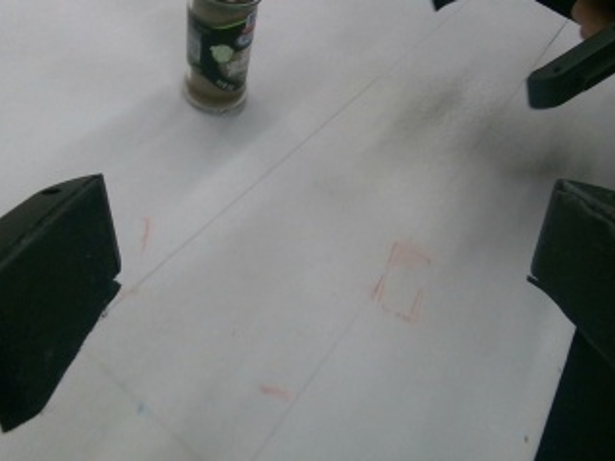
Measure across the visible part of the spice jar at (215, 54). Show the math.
Actual size ≈ 3.5 cm
Endpoints: (186, 53), (247, 57)
Apparent size = √((247 − 186)² + (57 − 53)²) = 61 px
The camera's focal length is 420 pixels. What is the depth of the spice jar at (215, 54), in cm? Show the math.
Distance from the camera = focal length × actual size / apparent size = 420 × 3.5 / 61 = 24.1 cm
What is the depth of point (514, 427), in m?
0.207
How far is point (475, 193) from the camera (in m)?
0.287
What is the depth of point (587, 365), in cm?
23.4
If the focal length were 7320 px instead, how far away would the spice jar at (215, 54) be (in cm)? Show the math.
Distance from the camera = focal length × actual size / apparent size = 7320 × 3.5 / 61 = 420.0 cm
